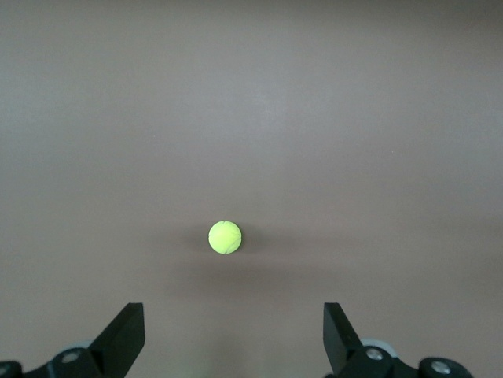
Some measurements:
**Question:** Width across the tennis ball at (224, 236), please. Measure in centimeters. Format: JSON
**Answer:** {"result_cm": 6.4}

